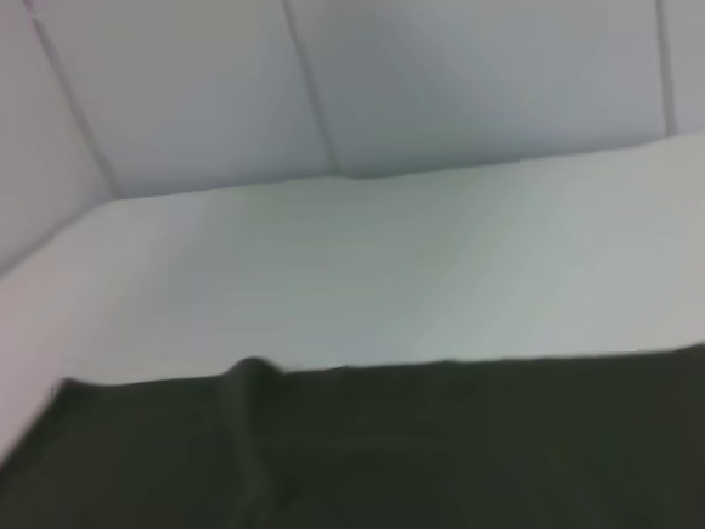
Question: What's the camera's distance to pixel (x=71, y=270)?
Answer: approximately 93.4 cm

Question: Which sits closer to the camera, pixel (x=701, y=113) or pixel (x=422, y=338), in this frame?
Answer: pixel (x=422, y=338)

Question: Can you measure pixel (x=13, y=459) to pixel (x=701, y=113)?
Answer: approximately 72.0 cm

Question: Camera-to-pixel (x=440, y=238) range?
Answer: approximately 71.5 cm

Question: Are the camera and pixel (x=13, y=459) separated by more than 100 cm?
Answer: no

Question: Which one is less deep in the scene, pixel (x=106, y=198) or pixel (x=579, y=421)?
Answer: pixel (x=579, y=421)

